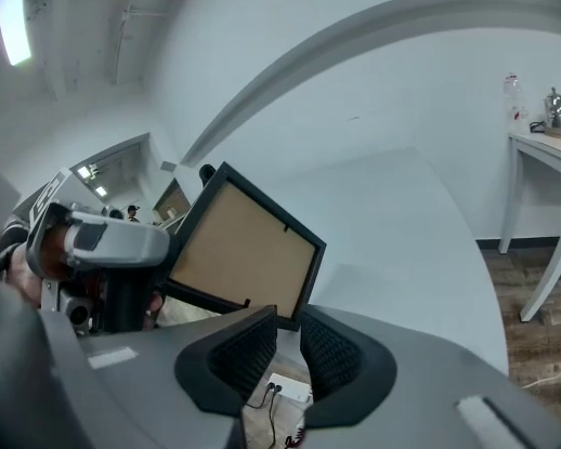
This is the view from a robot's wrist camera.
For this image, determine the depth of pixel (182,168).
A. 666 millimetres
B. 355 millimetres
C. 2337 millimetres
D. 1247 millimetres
C. 2337 millimetres
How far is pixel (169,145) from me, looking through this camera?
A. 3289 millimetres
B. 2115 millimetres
B. 2115 millimetres
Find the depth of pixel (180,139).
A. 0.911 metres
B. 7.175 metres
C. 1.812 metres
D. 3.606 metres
C. 1.812 metres
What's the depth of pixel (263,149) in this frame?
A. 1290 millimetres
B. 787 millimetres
A. 1290 millimetres
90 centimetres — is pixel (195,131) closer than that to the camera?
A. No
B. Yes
A. No
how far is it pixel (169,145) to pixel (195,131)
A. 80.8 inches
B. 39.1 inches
B. 39.1 inches
